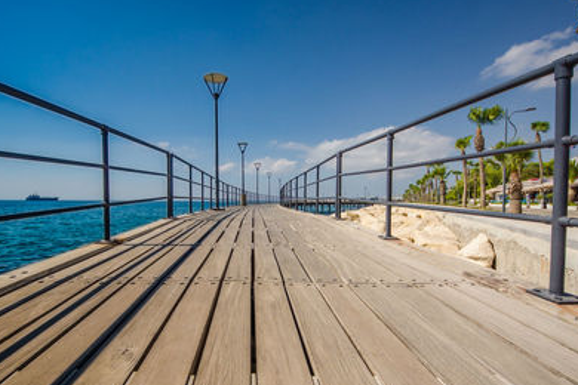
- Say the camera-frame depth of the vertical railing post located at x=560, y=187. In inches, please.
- 57.3 in
